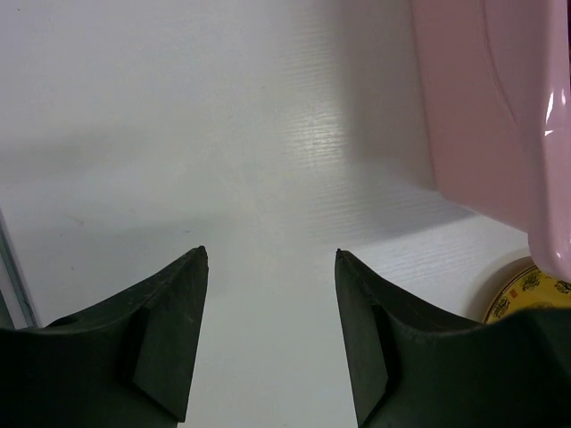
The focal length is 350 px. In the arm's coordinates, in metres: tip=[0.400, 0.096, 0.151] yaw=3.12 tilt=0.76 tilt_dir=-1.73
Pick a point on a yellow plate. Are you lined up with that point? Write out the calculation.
Yellow plate: at (532, 289)
Spot straight below the gripper: (258, 217)
Gap right in the image ≈ 0.265 m
Gap up in the image ≈ -0.079 m
Image right, in the arm's axes = (cos(yaw), sin(yaw)) = (cos(3.12), sin(3.12)) = (-1.000, 0.022)
Image up, in the arm's axes = (-sin(yaw), cos(yaw)) = (-0.022, -1.000)
Move = gap right * image right + gap up * image up = 0.265 * (-1.000, 0.022) + (-0.079) * (-0.022, -1.000) = (-0.263, 0.085) m
New position = tip + move = (0.400, 0.096) + (-0.263, 0.085) = (0.137, 0.181) m
Length of the move = sqrt((-0.263)^2 + 0.085^2) = 0.276 m
Lined up (within 0.02 m)? 0.276 >= 0.02, so no
